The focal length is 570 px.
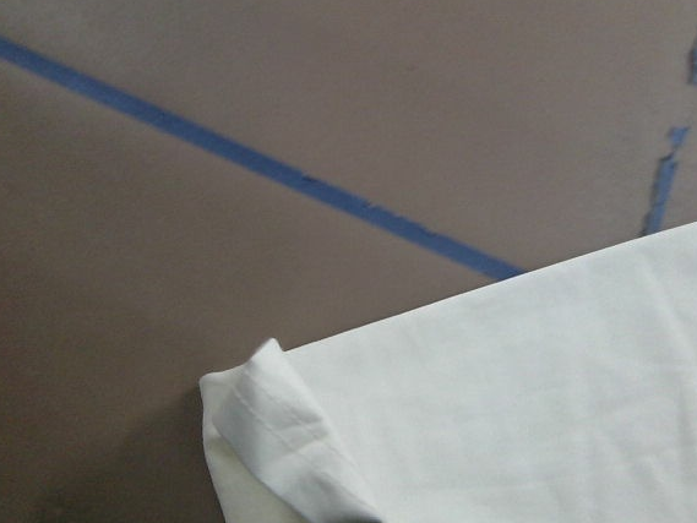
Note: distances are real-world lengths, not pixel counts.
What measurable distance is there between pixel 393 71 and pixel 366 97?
0.069 ft

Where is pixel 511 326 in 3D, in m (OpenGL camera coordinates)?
(0.075, -0.030, -0.262)

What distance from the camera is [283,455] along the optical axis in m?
0.200

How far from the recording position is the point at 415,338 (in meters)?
0.254

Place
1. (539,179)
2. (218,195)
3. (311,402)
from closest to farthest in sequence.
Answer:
(311,402) → (218,195) → (539,179)

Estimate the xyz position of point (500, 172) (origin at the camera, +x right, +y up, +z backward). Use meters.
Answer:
(0.075, 0.044, -0.283)

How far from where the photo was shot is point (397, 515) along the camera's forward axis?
0.230 metres

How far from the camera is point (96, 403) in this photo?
8.96 inches

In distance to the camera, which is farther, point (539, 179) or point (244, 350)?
point (539, 179)

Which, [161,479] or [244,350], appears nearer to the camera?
[161,479]

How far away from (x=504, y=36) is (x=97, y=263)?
9.23 inches

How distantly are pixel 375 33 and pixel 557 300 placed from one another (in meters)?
0.162

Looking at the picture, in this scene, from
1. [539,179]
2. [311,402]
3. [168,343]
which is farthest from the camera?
[539,179]

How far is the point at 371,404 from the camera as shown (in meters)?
0.243

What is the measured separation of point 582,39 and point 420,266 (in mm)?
162

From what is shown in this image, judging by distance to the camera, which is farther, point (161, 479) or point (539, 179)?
point (539, 179)

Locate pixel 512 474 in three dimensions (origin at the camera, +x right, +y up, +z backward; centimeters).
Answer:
(7.0, -9.1, -24.4)

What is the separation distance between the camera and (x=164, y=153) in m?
0.261

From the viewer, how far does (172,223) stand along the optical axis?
0.253m

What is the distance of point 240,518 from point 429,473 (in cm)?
7.9

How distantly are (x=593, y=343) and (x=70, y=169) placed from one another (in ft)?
0.822

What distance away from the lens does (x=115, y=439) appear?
0.224m

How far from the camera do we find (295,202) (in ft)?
0.866
